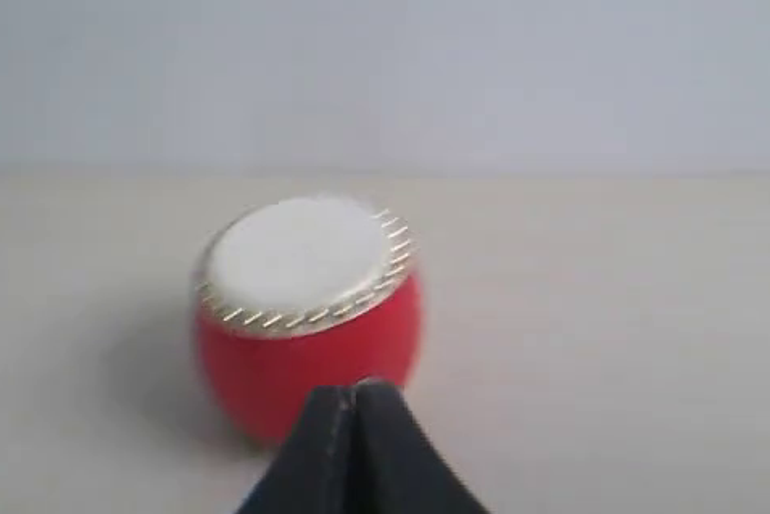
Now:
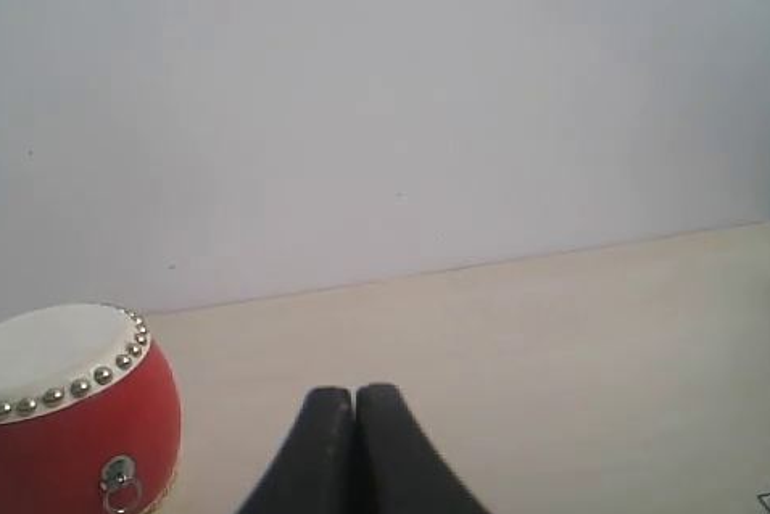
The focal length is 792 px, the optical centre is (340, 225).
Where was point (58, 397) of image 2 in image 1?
[320, 318]
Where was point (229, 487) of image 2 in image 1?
[462, 405]
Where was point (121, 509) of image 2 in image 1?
hidden
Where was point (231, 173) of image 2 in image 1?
[489, 49]
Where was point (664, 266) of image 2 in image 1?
out of view
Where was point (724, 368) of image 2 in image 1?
out of view
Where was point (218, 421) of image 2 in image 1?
[451, 325]
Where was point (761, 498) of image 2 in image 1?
out of view
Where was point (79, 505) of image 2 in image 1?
hidden
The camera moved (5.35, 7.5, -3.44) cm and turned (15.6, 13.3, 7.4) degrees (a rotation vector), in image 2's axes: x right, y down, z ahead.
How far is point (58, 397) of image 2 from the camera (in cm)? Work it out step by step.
Match in image 1: (320, 318)
Lens distortion: small
With the camera's turn undone = (320, 318) rotated by (-15.6, -13.3, -7.4) degrees = (151, 572)
Parallax in y = 572 − 397 = 175 px
Pixels from centre = 572 − 225 = 347 px
Depth = (focal length × move down − pixels from centre × move ahead) / parallax = (792 × 7.5 − 347 × (-3.44)) / 175 = (5940 − (-1193.68)) / 175 = 7133.68 / 175 = 40.8 cm
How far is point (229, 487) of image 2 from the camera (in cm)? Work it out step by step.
Match in image 1: (462, 405)
Lens distortion: small
With the camera's turn undone = (462, 405) rotated by (-15.6, -13.3, -7.4) degrees = (319, 642)
Parallax in y = 642 − 487 = 155 px
Pixels from centre = 642 − 225 = 417 px
Depth = (focal length × move down − pixels from centre × move ahead) / parallax = (792 × 7.5 − 417 × (-3.44)) / 155 = (5940 − (-1434.48)) / 155 = 7374.48 / 155 = 47.6 cm
